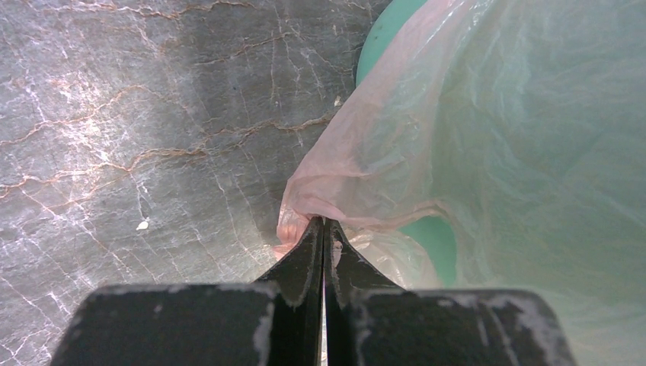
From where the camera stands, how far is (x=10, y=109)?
0.11 m

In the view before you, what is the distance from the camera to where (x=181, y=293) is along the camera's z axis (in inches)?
1.30

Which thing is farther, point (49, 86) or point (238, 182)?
point (238, 182)

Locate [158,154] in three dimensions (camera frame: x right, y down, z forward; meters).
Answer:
(-0.072, -0.012, 0.138)

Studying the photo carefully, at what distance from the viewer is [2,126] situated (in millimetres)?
114

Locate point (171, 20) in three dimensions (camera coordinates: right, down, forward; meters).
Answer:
(-0.060, -0.063, 0.126)

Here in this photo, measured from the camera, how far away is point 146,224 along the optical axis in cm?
14.5

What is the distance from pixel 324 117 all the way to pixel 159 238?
0.10m

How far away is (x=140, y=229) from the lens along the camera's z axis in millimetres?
144

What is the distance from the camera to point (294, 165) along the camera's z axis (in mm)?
166

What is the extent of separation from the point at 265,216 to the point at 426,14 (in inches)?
4.92

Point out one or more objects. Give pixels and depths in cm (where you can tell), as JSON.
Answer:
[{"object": "bag", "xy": [320, 195], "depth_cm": 17.5}, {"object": "bin wall", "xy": [436, 236]}]

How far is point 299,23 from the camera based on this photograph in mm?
146

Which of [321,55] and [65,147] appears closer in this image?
[65,147]

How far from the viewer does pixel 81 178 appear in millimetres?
129

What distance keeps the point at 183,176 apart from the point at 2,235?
6.7 cm

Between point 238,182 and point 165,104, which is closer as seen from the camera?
point 165,104

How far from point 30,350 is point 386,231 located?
17.4 cm
